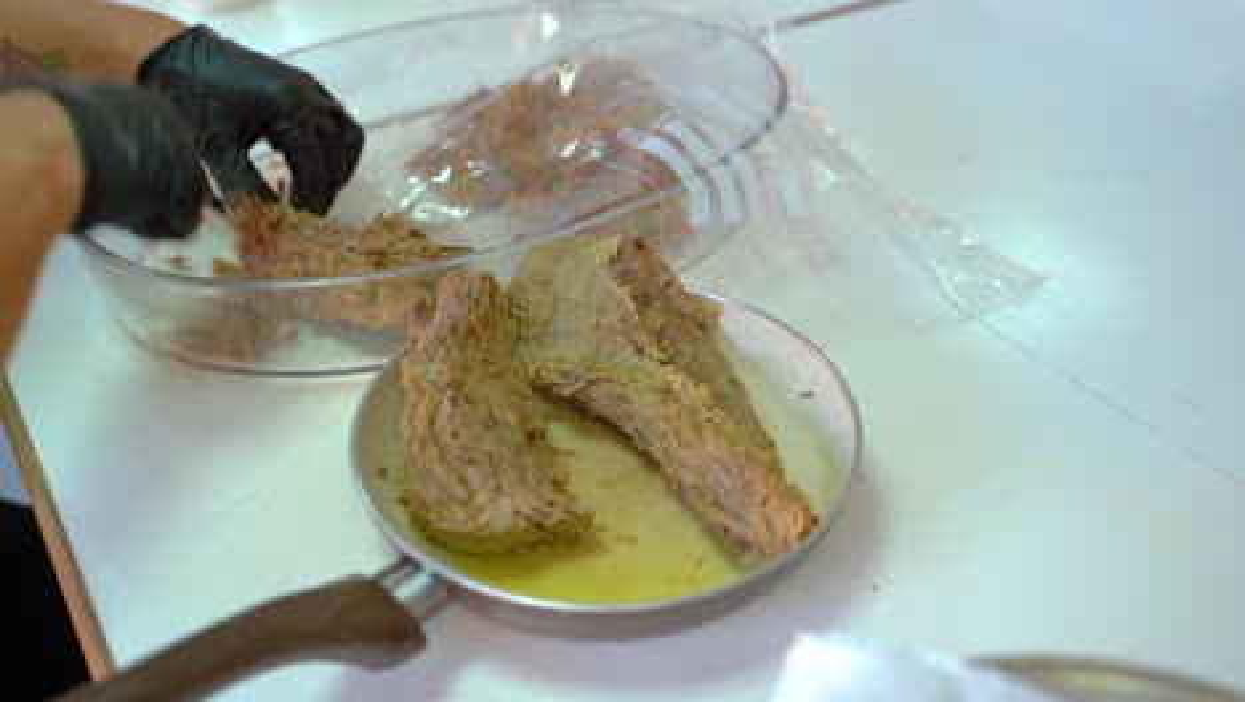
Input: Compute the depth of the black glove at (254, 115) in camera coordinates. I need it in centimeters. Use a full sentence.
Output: The range from the camera to the black glove at (254, 115) is 99.8 cm.
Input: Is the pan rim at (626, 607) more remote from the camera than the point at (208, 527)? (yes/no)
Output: no
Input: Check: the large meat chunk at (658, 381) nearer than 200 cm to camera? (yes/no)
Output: yes
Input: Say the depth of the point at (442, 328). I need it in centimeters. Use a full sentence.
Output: In camera coordinates, the point at (442, 328) has a depth of 79.1 cm.
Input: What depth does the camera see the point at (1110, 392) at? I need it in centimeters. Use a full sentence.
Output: Seen from the camera, the point at (1110, 392) lies at a depth of 84.3 cm.
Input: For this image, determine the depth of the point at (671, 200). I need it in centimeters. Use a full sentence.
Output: The point at (671, 200) lies at roughly 96.1 cm from the camera.
